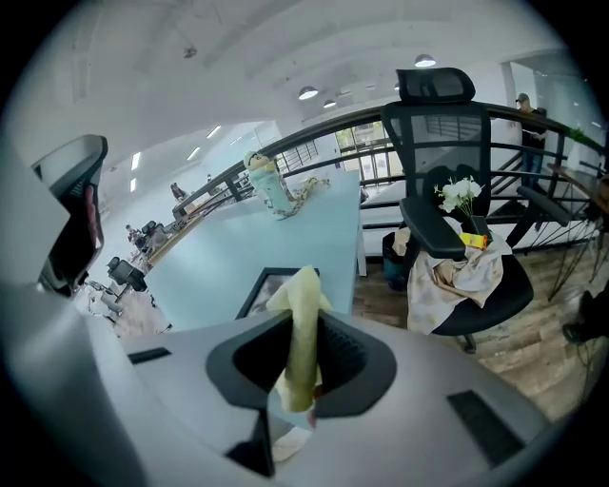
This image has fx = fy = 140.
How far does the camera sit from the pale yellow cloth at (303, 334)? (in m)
0.08 metres
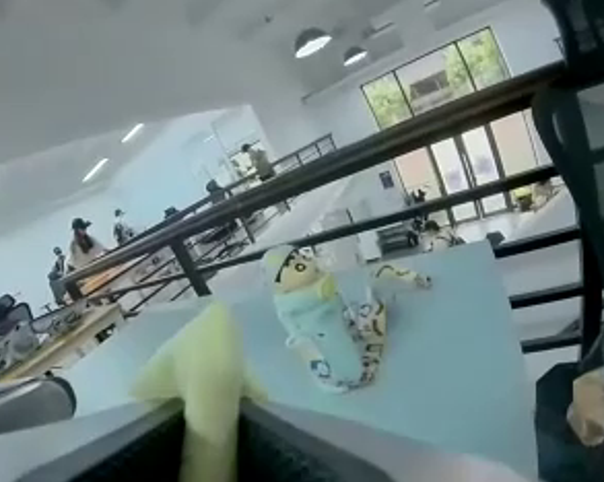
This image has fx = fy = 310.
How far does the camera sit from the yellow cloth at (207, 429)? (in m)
0.08 metres
